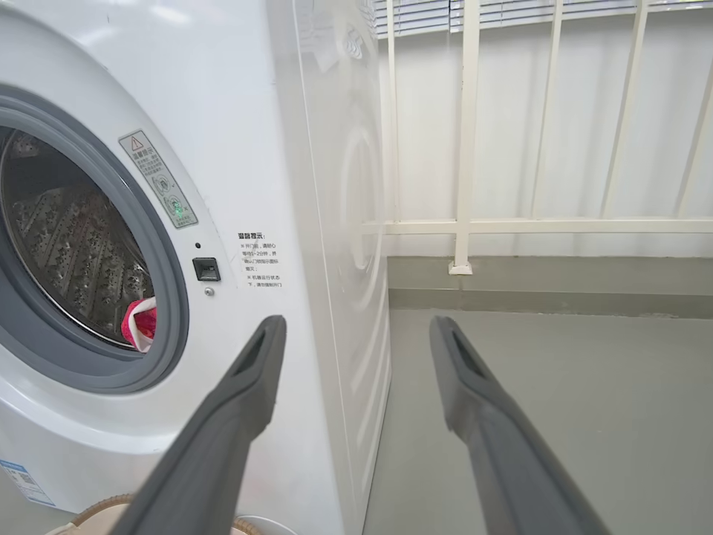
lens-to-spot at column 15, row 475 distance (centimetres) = 54.9
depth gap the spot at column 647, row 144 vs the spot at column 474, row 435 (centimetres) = 101.3
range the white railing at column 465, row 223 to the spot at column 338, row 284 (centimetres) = 92.5
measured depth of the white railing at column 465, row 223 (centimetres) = 120.9
